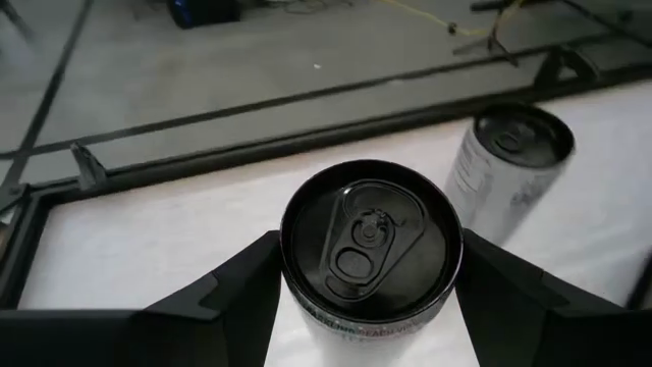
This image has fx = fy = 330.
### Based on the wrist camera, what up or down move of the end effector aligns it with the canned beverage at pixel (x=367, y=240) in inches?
Up 0.3 inches

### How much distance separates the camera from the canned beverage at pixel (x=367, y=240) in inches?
Approximately 3.8 inches

